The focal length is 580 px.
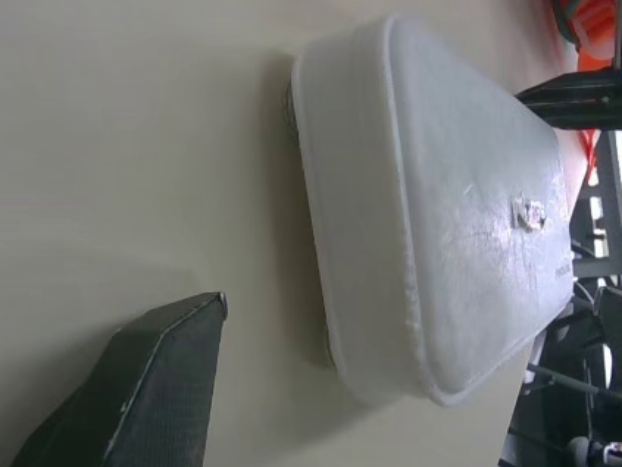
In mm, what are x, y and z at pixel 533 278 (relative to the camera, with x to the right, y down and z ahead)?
(70, 14, 177)

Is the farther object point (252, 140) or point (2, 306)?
point (252, 140)

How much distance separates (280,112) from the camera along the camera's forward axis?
13.2 cm

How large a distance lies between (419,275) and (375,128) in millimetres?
31

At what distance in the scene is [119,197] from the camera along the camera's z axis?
0.098 m

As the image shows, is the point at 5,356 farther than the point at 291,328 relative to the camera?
No

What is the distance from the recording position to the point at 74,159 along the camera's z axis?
92 millimetres

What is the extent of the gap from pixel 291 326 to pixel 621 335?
6.6 centimetres

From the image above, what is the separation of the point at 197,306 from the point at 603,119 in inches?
11.76

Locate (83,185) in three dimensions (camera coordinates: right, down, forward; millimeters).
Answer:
(-35, -7, 93)

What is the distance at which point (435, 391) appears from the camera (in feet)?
0.384

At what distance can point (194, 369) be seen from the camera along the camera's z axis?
82 mm

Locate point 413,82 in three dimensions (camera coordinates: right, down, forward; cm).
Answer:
(2.1, -3.1, 11.9)

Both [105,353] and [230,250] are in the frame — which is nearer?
[105,353]

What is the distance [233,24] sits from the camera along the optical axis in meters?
0.122

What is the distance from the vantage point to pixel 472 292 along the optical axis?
0.130 m

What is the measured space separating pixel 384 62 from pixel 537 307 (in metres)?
0.101

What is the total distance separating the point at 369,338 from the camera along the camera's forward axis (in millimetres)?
121

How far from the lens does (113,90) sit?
0.325 ft

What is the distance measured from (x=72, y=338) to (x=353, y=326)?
2.22 inches

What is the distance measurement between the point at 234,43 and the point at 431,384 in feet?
0.265
